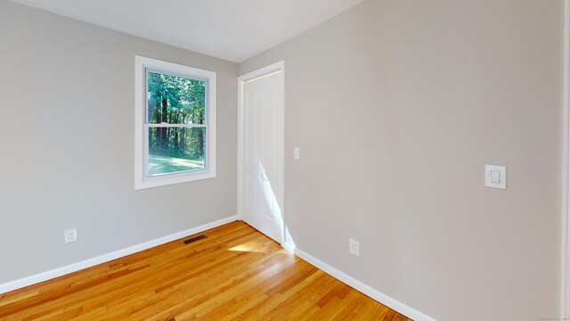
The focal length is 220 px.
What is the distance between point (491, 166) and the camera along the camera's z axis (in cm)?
127

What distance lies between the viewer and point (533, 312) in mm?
1178

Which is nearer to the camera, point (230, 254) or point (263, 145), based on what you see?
point (230, 254)

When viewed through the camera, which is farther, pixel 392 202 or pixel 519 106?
pixel 392 202

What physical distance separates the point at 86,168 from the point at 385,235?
286 centimetres

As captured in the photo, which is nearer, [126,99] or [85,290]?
[85,290]

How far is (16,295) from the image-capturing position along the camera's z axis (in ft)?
6.15

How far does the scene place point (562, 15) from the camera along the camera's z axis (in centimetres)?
105

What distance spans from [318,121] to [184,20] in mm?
1606

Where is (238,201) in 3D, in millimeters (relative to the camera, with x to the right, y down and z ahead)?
(-726, 629, 3480)

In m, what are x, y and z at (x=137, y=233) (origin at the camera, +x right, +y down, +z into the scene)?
(-1.70, 0.84, 2.59)

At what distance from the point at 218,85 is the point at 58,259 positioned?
254 centimetres

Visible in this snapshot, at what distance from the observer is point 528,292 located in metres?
1.18

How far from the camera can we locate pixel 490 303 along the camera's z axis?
1304 millimetres

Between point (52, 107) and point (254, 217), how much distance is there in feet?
7.97

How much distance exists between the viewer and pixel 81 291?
1.94m

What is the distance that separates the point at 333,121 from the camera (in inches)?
82.7

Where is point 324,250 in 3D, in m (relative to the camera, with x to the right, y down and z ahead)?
(0.40, 0.90, 2.24)

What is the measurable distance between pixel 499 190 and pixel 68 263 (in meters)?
3.54

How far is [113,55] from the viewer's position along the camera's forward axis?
2326mm

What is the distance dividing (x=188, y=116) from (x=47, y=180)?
1.50 meters

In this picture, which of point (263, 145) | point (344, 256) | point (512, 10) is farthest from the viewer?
point (263, 145)

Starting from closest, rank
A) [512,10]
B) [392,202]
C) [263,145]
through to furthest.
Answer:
[512,10] < [392,202] < [263,145]
